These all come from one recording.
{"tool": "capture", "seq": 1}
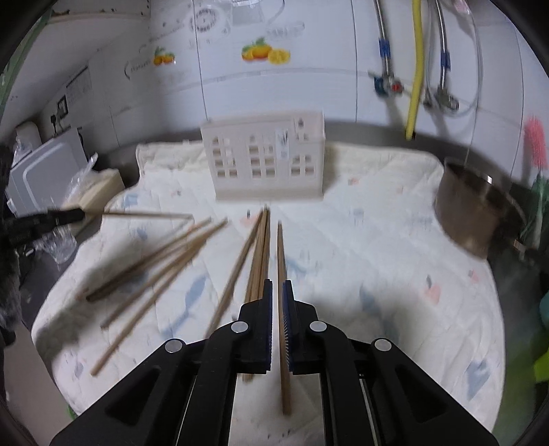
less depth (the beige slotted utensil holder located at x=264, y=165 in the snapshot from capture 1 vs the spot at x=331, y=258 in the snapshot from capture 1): The spot at x=331, y=258 in the snapshot from capture 1
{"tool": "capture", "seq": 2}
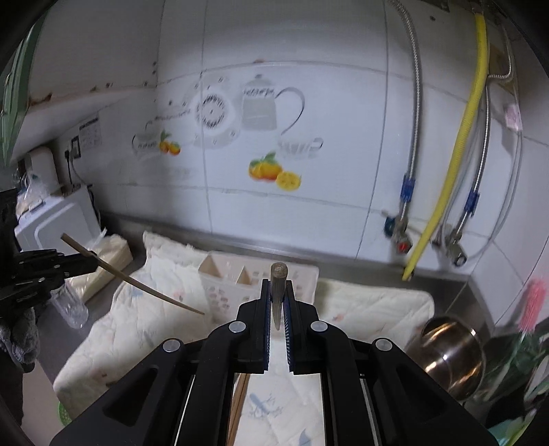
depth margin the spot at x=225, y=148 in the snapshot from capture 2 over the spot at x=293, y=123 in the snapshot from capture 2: 5 cm
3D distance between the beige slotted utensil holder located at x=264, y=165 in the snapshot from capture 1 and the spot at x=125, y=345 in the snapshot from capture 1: 31 cm
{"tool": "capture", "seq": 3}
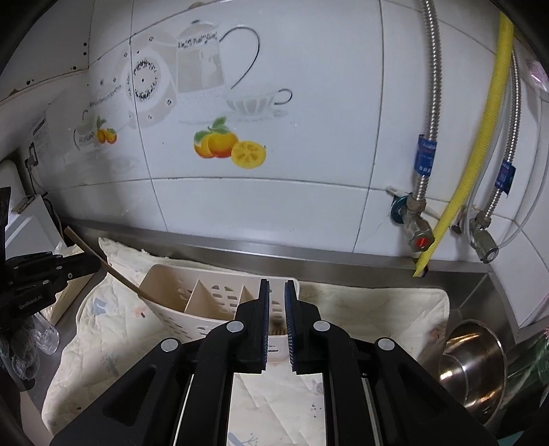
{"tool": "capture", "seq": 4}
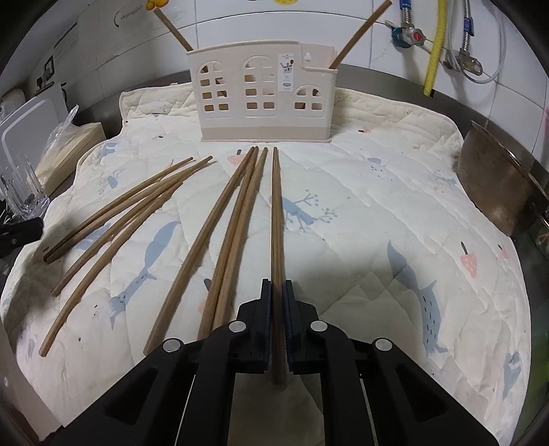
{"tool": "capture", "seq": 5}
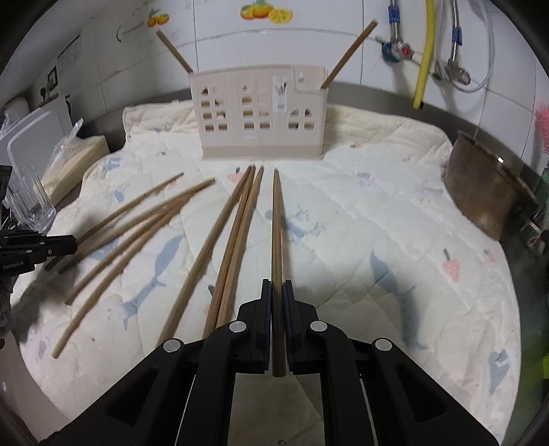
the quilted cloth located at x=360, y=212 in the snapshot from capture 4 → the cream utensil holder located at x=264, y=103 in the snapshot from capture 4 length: 18 cm
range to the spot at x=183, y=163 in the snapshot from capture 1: 45 cm
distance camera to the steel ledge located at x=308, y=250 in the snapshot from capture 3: 32 cm
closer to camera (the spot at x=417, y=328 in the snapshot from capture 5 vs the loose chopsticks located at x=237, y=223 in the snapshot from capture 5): The spot at x=417, y=328 in the snapshot from capture 5
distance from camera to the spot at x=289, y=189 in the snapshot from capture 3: 27 cm
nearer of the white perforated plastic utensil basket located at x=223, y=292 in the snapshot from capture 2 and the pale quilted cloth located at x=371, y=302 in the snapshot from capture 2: The white perforated plastic utensil basket
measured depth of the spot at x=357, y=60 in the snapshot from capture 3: 15 cm
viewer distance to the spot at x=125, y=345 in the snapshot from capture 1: 16 cm
